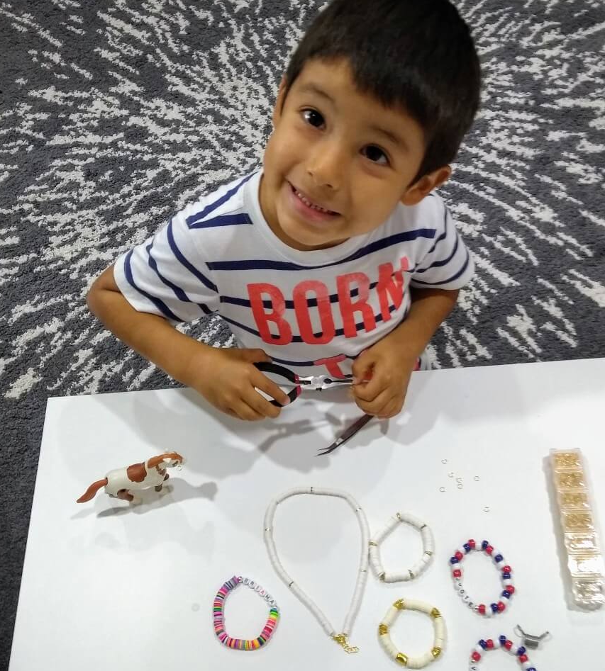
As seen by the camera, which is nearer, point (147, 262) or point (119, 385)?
point (147, 262)

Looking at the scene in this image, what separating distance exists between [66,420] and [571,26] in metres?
1.32

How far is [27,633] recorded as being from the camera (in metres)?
0.57

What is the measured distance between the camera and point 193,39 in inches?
59.2

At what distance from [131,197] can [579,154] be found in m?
0.84

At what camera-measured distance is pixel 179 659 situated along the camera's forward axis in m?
0.55

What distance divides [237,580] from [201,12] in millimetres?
1333

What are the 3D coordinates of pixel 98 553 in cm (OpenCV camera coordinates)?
(-17, 18, 60)

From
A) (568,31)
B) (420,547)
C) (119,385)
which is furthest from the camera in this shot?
(568,31)

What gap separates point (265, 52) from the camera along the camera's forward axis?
1463mm

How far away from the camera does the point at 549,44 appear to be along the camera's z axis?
142cm

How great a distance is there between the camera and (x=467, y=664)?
1.77 feet

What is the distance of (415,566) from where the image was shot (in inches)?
22.8

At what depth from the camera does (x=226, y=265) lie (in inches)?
25.3

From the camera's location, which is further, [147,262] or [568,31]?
[568,31]

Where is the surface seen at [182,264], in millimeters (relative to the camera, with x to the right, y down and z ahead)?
(-109, -65, 644)

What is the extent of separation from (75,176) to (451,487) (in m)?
1.02

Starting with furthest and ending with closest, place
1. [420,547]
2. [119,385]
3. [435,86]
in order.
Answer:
[119,385] > [420,547] > [435,86]

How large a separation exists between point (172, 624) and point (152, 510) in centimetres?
10

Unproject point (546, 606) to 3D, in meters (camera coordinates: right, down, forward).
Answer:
(0.20, 0.22, 0.56)

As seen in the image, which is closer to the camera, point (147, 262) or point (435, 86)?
point (435, 86)

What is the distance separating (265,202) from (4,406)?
730 mm

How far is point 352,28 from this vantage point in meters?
0.49
